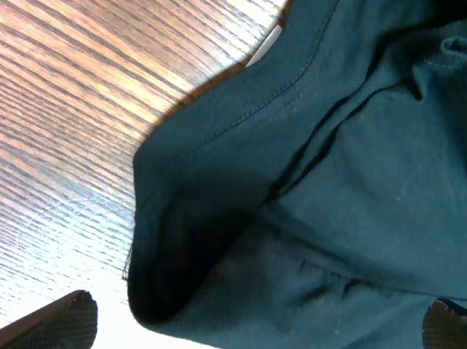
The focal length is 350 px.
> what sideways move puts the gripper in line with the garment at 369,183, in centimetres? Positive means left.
-6
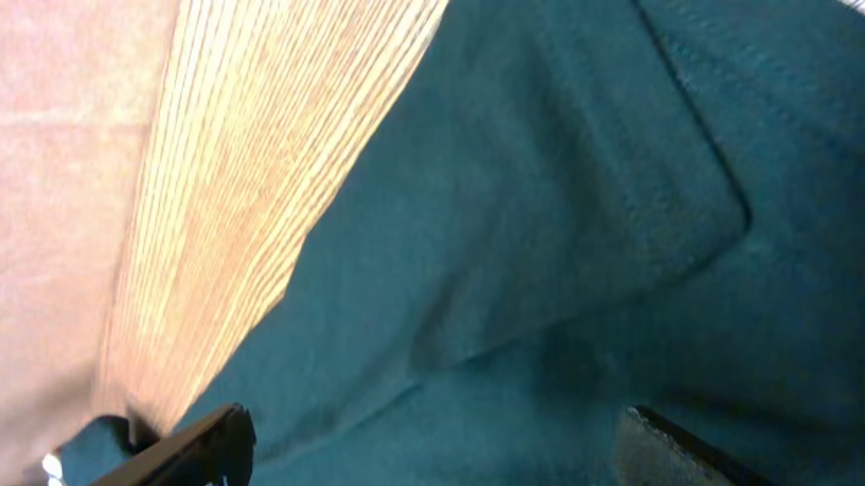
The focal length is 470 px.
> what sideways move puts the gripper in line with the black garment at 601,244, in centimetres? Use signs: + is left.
-4
